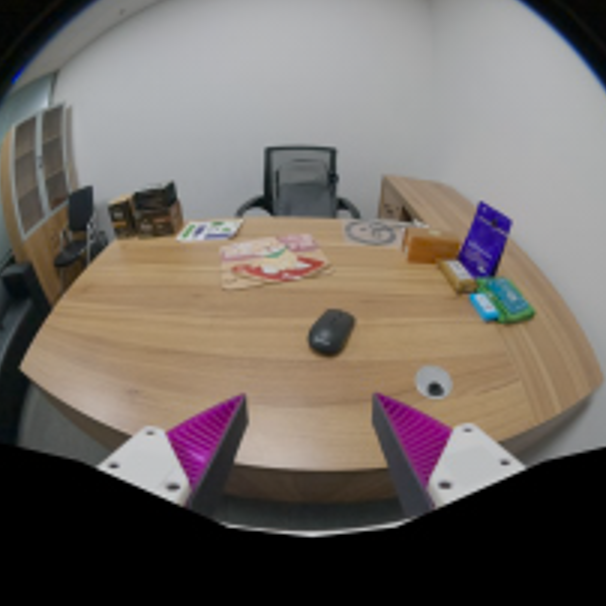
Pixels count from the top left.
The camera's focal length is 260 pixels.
- Does the surface at x=268, y=286 appear closer to the camera than the black office chair located at x=301, y=181 in this picture?
- Yes
- From the camera, how far is the surface at x=232, y=340?
- I'd estimate 450 mm.
- Work out how far the small dark computer mouse located at x=331, y=331 is from the camera's viewpoint.
- About 428 mm.
- Give me the range from the camera to the teal book located at x=496, y=301.
- Roughly 493 mm from the viewpoint.
- Okay, the surface at x=379, y=103 versus the purple box located at x=484, y=238: which one's closer to the camera?
- The purple box located at x=484, y=238, I think.
- In this picture, how far from the camera is the surface at x=271, y=400?
- About 363 mm from the camera.
- Which of the surface at x=115, y=172 and the surface at x=406, y=343 is the camera farther from?
- I'd go with the surface at x=115, y=172.
- Give me the depth of the surface at x=211, y=115.
- Maybe 1452 mm.
